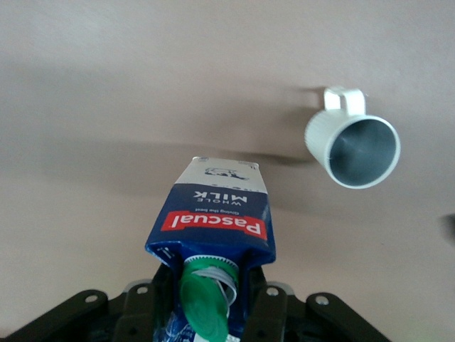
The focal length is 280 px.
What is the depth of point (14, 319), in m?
0.51
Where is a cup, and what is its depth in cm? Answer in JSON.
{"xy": [356, 145], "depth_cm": 36.2}
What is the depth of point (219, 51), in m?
0.35
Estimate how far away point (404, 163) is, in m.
0.40
